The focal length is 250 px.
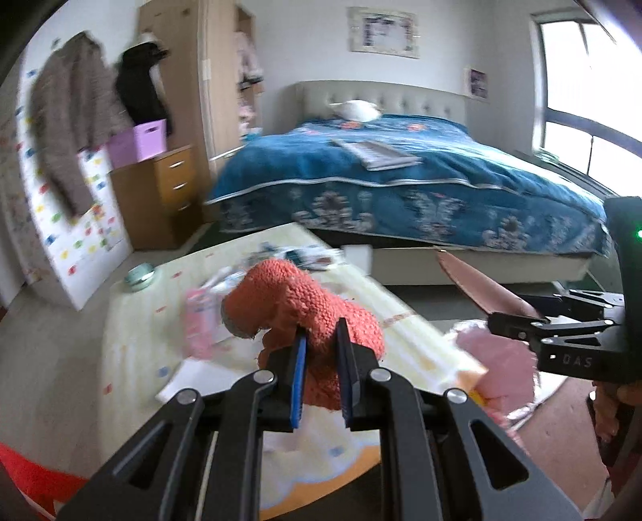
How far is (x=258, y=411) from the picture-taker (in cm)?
6.2

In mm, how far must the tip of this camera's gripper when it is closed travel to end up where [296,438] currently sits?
136

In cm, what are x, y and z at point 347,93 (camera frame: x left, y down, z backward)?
(-26.3, -171.8, -194.6)

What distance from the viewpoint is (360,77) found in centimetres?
194.5

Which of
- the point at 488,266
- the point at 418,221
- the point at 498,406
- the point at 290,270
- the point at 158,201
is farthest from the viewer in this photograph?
the point at 158,201

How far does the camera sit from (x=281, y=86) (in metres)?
2.018

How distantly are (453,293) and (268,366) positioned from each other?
3.479 ft

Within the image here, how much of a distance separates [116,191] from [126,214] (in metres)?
0.173

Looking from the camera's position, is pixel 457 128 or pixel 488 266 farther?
pixel 457 128

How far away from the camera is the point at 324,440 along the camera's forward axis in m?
0.188

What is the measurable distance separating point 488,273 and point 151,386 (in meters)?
1.007

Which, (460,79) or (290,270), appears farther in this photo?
(460,79)

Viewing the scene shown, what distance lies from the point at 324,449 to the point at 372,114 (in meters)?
2.252

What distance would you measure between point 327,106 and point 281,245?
6.877ft

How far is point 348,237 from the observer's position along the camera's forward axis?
2.323ft

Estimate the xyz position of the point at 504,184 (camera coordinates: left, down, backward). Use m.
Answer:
(-0.538, -0.252, -0.543)

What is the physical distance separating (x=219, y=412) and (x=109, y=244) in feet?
5.486

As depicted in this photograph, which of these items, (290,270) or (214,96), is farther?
(214,96)

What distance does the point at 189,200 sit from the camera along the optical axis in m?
1.388

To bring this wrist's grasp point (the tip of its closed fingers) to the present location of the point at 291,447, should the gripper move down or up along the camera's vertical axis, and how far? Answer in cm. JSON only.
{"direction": "down", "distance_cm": 12.6}

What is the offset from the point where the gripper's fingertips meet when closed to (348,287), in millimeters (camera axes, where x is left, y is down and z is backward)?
(-43, -10, -244)

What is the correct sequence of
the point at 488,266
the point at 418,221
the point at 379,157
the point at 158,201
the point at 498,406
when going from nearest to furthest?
the point at 498,406, the point at 379,157, the point at 418,221, the point at 488,266, the point at 158,201

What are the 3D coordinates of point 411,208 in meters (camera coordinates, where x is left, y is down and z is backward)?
(-0.246, -0.169, -0.623)

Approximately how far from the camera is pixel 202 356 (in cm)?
26.4

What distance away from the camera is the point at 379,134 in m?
1.435

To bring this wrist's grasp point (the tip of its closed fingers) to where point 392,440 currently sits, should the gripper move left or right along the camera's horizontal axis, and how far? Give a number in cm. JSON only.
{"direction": "right", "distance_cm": 1.8}

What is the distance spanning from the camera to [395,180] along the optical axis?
1.867 feet
